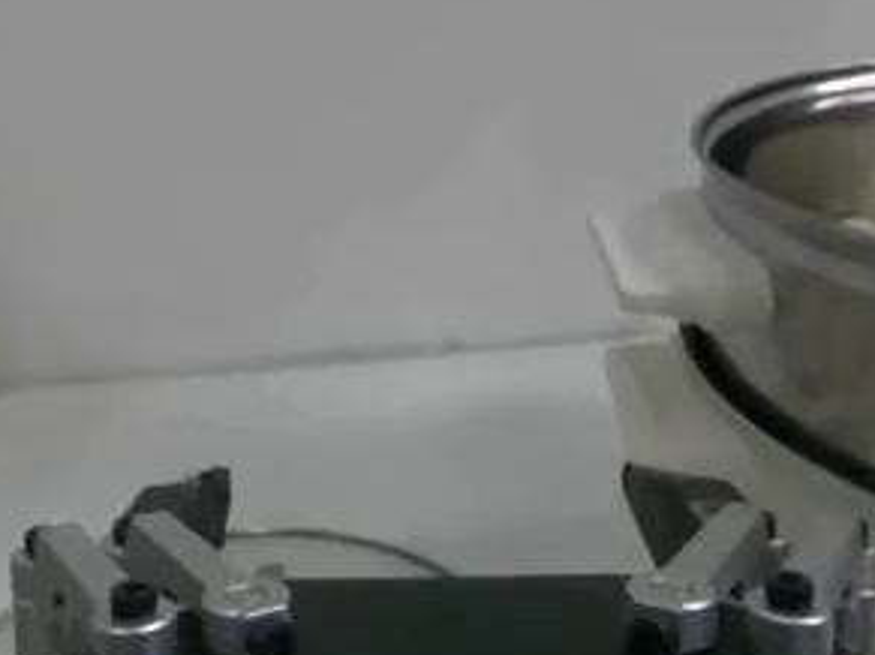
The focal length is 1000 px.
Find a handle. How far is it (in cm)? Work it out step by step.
Location: (681, 268)
Edges: (618, 292), (740, 248)
Size in pixels = √((740 - 618)² + (292 - 248)²) = 130 px
True size ≈ 4.1 cm
Distance from the camera = focal length × true size / size in pixels = 1000 × 4.1 / 130 = 31.5 cm
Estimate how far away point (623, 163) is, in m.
0.658
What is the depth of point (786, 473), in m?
0.295
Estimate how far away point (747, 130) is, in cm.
40.5
